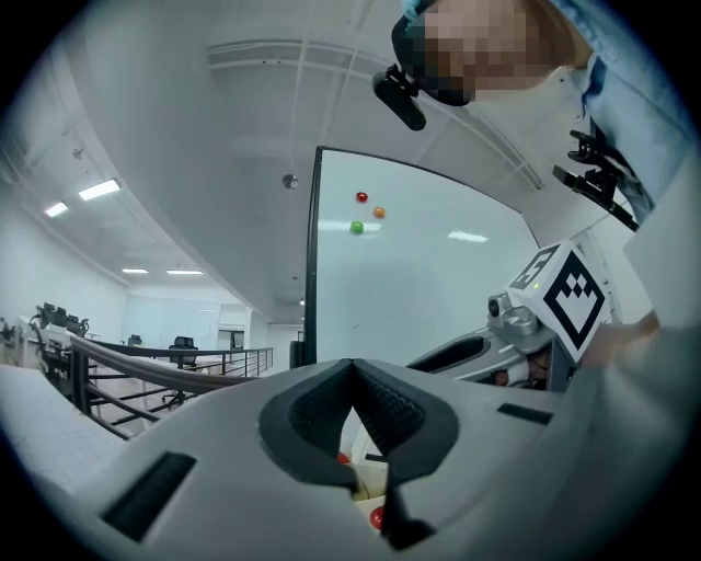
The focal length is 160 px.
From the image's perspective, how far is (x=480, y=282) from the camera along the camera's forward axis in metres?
0.371

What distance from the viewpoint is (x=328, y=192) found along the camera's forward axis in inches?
14.62

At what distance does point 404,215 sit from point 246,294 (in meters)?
3.794

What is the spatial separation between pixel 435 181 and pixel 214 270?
2.816 m

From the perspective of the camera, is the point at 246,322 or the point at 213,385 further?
the point at 246,322

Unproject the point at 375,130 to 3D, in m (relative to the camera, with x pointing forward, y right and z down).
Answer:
(1.781, 0.327, -2.055)

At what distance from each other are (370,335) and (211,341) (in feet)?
17.675

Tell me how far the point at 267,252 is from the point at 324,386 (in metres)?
3.684

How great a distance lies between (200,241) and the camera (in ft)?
5.404

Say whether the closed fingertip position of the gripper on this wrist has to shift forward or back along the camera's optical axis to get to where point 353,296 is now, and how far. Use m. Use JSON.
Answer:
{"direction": "forward", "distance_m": 0.178}

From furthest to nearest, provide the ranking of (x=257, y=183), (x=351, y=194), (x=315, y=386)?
1. (x=257, y=183)
2. (x=351, y=194)
3. (x=315, y=386)

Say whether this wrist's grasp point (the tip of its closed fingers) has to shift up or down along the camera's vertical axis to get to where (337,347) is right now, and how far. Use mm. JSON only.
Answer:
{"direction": "down", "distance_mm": 53}

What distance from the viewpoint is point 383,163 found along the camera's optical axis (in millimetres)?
475

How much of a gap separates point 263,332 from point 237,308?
1.082 metres

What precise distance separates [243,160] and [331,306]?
9.428ft

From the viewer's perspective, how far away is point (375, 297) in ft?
0.970

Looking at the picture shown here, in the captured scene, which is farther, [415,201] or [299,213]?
[299,213]

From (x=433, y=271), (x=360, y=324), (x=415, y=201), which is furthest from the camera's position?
(x=415, y=201)

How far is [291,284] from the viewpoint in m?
4.131

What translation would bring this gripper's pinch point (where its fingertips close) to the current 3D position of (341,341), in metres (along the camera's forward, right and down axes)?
(0.146, -0.024, 0.043)

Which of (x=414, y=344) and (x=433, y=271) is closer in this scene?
(x=414, y=344)

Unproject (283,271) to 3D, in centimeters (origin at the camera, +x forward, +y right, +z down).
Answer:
(370.6, -159.5, -23.9)

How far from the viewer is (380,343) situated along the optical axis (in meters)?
0.267

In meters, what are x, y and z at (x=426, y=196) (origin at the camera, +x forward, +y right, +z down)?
(0.453, 0.233, -0.263)

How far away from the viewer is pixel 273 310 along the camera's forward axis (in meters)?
4.648

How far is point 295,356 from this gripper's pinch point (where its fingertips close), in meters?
0.155

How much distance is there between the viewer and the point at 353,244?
0.328 metres
